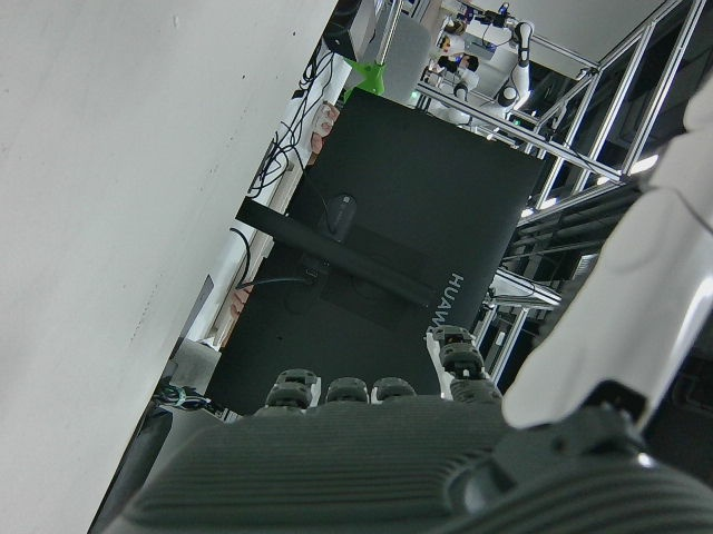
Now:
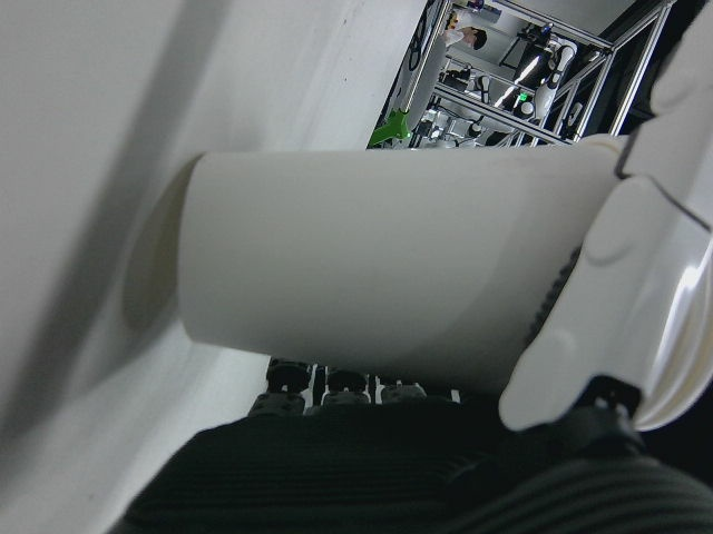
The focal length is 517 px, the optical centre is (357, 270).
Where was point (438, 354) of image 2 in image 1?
out of view
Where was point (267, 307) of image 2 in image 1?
out of view
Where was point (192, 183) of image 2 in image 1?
out of view
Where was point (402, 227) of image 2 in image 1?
out of view
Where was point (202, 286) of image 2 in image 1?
out of view
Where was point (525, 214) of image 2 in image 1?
out of view
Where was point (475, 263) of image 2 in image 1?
out of view
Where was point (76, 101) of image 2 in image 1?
out of view
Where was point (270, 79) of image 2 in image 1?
out of view
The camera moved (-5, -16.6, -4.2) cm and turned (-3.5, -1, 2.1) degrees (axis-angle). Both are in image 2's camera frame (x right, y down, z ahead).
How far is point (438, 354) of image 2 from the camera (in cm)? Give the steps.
Match in image 1: out of view, so can't triangulate
Depth by eye ≈ 11.5 cm
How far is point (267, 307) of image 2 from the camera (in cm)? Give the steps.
Match in image 1: out of view, so can't triangulate
Depth by eye ≈ 12.1 cm
